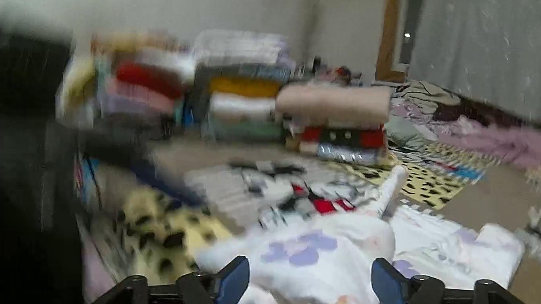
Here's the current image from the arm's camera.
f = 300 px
Q: Report the point-to-point distance between the pink blanket at (524,147) and the garment at (315,103). Measure in cm. Tell me briefly.
A: I'd say 115.2 centimetres.
Q: For my depth test, please say which of the garment at (315,103) and the pink blanket at (524,147) is the farther object. Tell me briefly.
A: The pink blanket is more distant.
Q: How long is the garment at (315,103), measured along its longest visible side, in cm? Tell me briefly.
A: Estimated 24.5 centimetres.
